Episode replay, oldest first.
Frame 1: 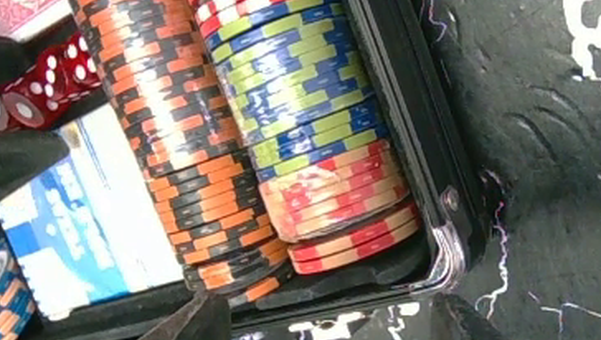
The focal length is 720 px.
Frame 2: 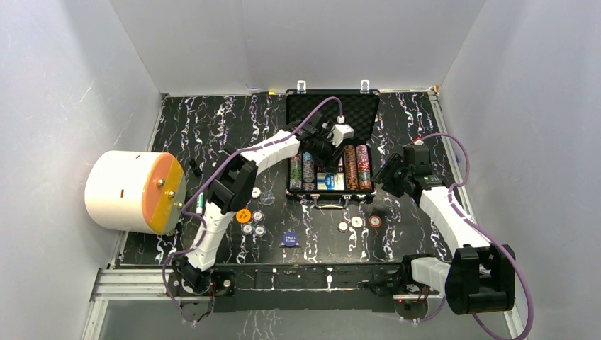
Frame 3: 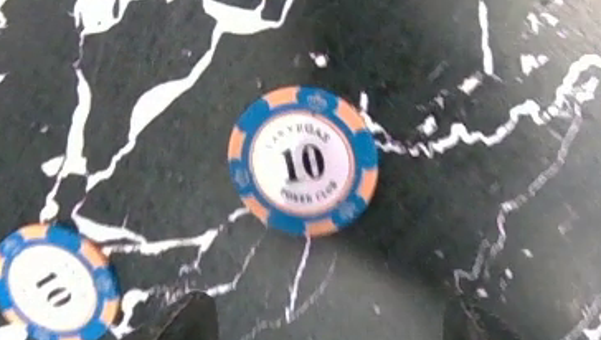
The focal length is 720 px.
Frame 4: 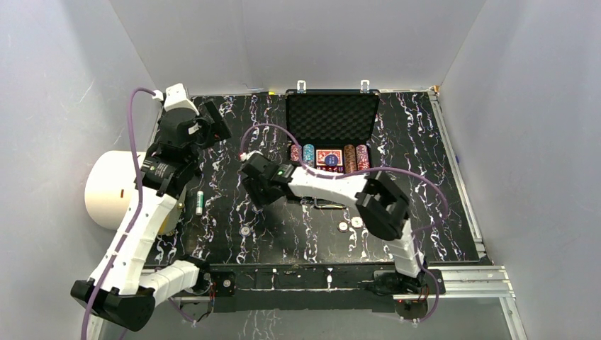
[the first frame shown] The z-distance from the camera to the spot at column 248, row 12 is 184mm.
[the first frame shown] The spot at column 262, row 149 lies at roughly 191mm from the camera.
